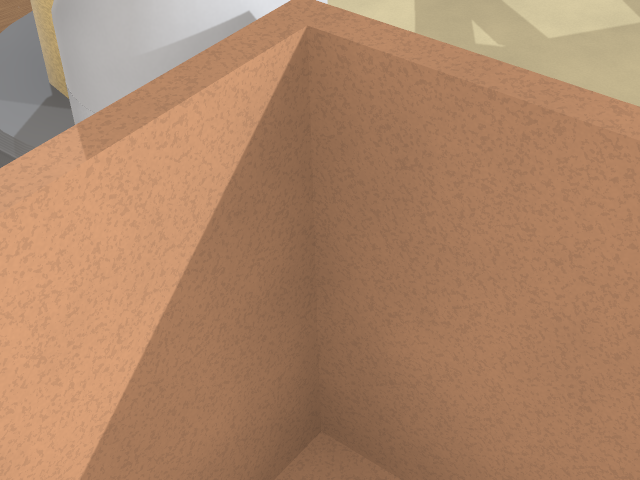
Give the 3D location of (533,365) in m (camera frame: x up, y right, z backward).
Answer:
(-0.025, 0.042, -0.188)

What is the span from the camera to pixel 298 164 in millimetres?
194

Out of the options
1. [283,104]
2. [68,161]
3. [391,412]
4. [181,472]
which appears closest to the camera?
[68,161]

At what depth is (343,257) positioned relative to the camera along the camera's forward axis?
0.683 feet

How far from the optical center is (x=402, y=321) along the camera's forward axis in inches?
8.15

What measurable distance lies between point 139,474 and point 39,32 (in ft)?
0.59

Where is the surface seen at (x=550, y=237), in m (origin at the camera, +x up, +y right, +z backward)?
(0.000, 0.040, -0.168)

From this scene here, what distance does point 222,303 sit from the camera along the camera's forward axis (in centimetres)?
19.2

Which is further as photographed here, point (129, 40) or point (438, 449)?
point (438, 449)

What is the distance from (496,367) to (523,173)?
0.05 m

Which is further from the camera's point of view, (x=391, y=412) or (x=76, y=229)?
(x=391, y=412)

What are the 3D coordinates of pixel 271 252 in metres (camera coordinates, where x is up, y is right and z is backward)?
(-0.003, -0.010, -0.199)

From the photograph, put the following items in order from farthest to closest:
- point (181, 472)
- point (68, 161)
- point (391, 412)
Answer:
point (391, 412) > point (181, 472) > point (68, 161)

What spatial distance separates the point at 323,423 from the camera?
9.85 inches

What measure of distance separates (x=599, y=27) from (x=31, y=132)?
0.837ft

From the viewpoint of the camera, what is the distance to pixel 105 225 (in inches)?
6.11

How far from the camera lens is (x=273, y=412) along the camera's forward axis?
227mm

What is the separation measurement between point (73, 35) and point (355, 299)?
0.08 m

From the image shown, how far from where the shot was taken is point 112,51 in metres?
0.19

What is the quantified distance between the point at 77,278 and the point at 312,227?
0.07 metres

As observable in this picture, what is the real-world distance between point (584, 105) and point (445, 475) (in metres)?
0.11

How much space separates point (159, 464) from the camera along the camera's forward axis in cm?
19.6

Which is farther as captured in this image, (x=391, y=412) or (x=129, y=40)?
(x=391, y=412)
